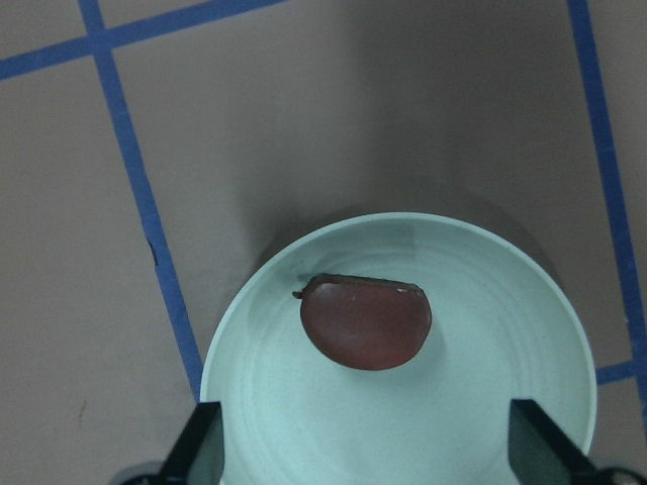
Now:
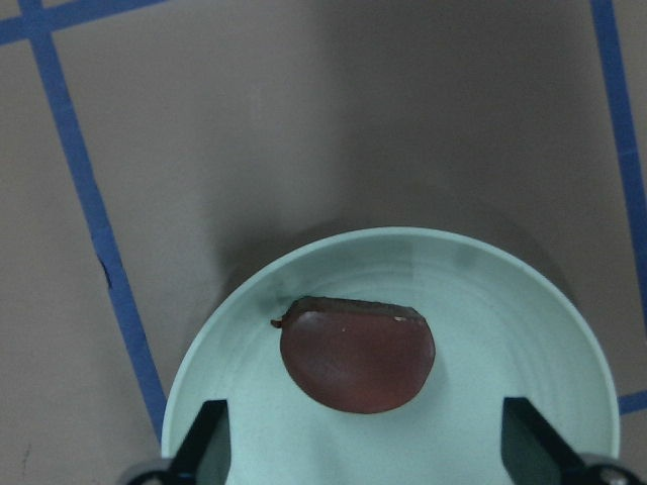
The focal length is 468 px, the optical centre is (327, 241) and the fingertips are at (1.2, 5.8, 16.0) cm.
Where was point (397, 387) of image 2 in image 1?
[400, 347]
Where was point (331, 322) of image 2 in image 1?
[343, 292]
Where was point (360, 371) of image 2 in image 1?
[368, 334]
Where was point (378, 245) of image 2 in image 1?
[385, 228]
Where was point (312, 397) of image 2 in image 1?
[328, 356]
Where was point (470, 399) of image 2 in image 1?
[466, 366]
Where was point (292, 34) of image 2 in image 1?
[315, 49]
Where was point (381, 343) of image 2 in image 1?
[386, 310]
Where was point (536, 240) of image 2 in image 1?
[524, 227]
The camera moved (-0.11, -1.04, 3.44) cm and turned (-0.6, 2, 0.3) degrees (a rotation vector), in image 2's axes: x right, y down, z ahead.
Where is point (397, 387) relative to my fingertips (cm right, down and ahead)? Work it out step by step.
Match in image 1: (400, 347)
Lens distortion: small
Corrected for the turn = (400, 347) rotated by (0.6, -2, -0.3) degrees = (384, 341)
Shift in y = 341 - 387 = -46 px
Pixels from centre = 341 - 241 = 100 px
Depth = (focal length × move down - pixels from centre × move ahead) / shift = (468 × (-1.04) - 100 × 3.44) / (-46) = (-486.72 - 344) / (-46) = -830.72 / (-46) = 18.1 cm
Right of the camera = (x - centre x) × depth / focal length = (397 - 327) × 18.1 / 468 = 2.7 cm
Down from the camera = (y - centre y) × depth / focal length = (387 - 241) × 18.1 / 468 = 5.6 cm
From the fingertips = (right, down, depth) - fingertips = (2.7, 5.6, 18.1) - (1.2, 5.8, 16.0) = (1.5, -0.2, 2.1) cm
Between the fingers? no
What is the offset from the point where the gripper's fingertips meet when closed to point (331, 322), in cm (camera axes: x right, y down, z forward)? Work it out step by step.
Match in image 1: (343, 292)
Lens distortion: small
Corrected for the turn = (343, 292) rotated by (0.6, -2, -0.3) degrees = (327, 287)
Shift in y = 287 - 322 = -35 px
Pixels from centre = 287 - 241 = 46 px
Depth = (focal length × move down - pixels from centre × move ahead) / shift = (468 × (-1.04) - 46 × 3.44) / (-35) = (-486.72 - 158.24) / (-35) = -644.96 / (-35) = 18.4 cm
Right of the camera = (x - centre x) × depth / focal length = (331 - 327) × 18.4 / 468 = 0.2 cm
Down from the camera = (y - centre y) × depth / focal length = (322 - 241) × 18.4 / 468 = 3.2 cm
From the fingertips = (right, down, depth) - fingertips = (0.2, 3.2, 18.4) - (1.2, 5.8, 16.0) = (-1.0, -2.6, 2.4) cm
Between the fingers? no
